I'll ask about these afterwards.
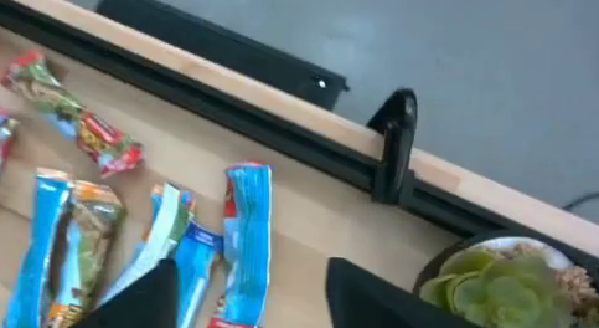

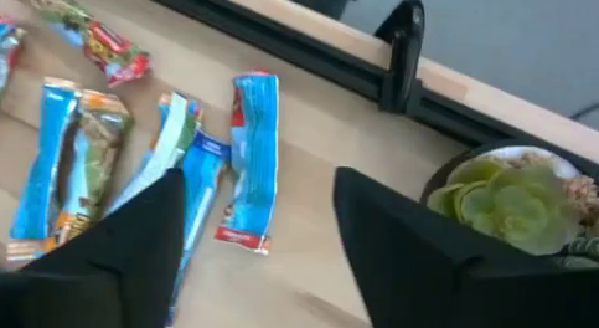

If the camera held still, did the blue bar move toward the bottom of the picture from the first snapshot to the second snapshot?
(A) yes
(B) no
B

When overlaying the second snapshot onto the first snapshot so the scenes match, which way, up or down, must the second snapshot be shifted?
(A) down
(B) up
A

